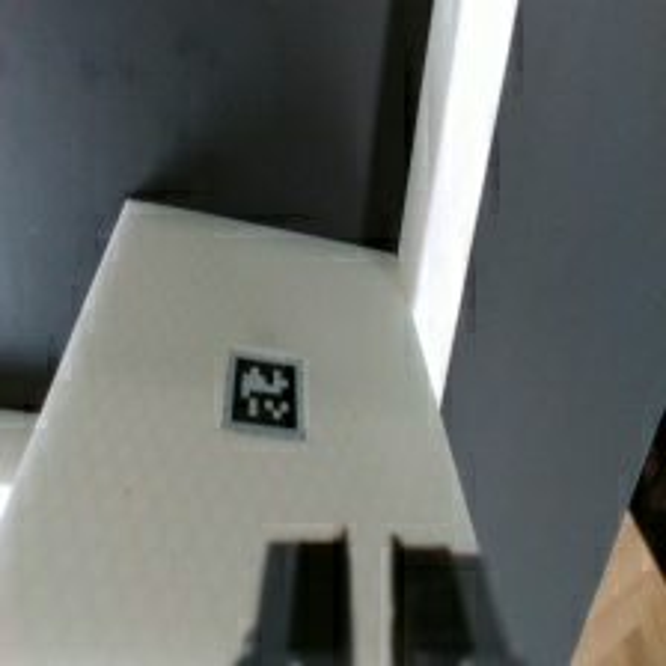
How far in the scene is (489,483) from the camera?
0.270 metres

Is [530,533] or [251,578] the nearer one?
[251,578]

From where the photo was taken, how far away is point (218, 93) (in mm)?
193

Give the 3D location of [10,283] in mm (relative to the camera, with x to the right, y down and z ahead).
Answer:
(-143, -11, 206)

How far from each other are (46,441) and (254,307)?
2.81 inches

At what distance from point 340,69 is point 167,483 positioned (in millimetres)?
119

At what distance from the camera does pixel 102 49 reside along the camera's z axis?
0.602 feet

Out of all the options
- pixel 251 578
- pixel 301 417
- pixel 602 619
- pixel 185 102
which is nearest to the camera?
pixel 251 578

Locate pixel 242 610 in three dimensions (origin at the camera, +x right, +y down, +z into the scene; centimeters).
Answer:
(-2.2, 3.7, 10.9)

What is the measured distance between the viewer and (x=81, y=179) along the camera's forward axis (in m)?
0.197

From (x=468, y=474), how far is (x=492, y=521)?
2.8 cm

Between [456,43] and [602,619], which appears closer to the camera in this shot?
[456,43]

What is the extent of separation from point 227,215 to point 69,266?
70mm

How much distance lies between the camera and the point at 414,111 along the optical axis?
20.4cm

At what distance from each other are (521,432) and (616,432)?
5.8 centimetres

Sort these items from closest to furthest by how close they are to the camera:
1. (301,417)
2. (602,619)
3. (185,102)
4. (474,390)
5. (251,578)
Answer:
(251,578)
(301,417)
(185,102)
(474,390)
(602,619)

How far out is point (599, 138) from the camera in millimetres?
218

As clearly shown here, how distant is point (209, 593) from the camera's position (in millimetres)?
110

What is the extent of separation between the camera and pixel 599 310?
24.5cm

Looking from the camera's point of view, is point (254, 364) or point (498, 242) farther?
point (498, 242)

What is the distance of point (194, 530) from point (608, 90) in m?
0.204

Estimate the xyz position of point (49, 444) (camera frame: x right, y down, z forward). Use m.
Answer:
(-0.076, 0.017, 0.124)

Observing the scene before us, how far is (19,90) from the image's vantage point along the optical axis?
0.184m
